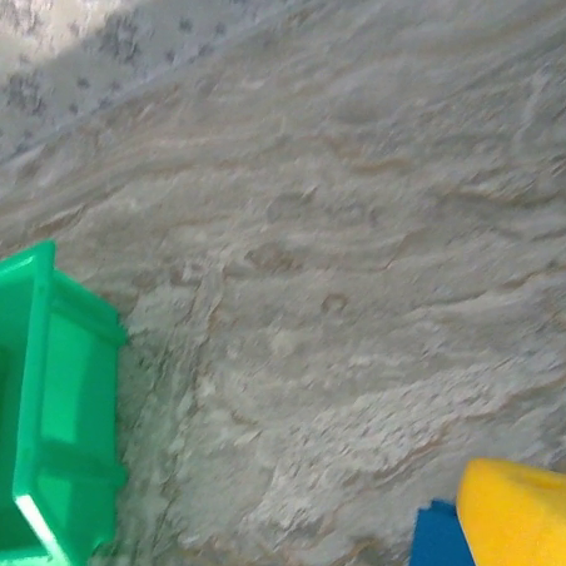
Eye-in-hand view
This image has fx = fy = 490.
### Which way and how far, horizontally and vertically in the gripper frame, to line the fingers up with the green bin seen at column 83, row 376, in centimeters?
7.7 to the left and 8.8 down

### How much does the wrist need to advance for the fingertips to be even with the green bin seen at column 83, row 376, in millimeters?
169

